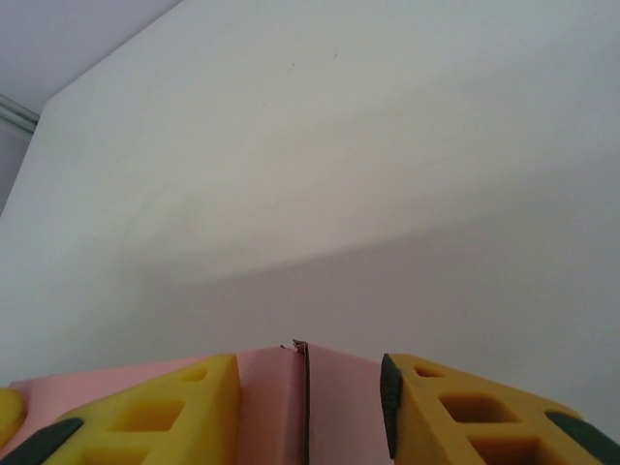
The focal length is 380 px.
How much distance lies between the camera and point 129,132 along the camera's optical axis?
414 mm

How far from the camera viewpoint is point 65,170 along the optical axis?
467 mm

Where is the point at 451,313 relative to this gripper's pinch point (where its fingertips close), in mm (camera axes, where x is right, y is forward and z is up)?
(61, 73, 0)

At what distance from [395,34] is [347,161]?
0.328ft

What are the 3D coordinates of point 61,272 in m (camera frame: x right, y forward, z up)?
(-0.246, 0.368, -0.040)

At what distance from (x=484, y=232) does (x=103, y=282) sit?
301 mm

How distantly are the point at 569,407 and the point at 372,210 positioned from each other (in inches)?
4.77

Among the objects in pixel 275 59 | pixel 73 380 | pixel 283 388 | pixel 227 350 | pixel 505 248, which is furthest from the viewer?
pixel 275 59

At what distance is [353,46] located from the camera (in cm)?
27.4

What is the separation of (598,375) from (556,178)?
3.22 inches

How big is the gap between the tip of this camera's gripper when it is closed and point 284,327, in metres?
0.118

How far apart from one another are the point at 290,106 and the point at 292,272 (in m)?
0.134

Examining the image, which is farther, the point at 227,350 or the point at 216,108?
the point at 216,108

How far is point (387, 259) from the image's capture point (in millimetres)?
193

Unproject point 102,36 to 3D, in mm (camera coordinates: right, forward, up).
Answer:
(-297, 531, 277)

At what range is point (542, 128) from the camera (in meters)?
0.178

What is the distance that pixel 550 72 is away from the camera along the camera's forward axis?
0.613ft

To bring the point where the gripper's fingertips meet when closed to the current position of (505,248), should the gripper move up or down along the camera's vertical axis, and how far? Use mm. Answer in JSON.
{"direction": "up", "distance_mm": 28}

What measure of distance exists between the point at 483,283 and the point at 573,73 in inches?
4.44

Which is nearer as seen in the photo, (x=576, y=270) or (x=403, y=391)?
(x=403, y=391)

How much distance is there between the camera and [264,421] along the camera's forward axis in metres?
0.082

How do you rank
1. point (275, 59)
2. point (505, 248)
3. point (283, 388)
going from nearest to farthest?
1. point (283, 388)
2. point (505, 248)
3. point (275, 59)

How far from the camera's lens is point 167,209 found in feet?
1.034

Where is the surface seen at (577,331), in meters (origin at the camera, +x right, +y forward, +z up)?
(0.100, 0.141, -0.038)

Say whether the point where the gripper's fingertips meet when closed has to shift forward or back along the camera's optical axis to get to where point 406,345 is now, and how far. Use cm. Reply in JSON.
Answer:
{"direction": "forward", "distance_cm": 7.8}

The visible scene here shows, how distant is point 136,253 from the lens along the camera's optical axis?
12.35 inches

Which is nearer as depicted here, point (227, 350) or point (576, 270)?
point (576, 270)
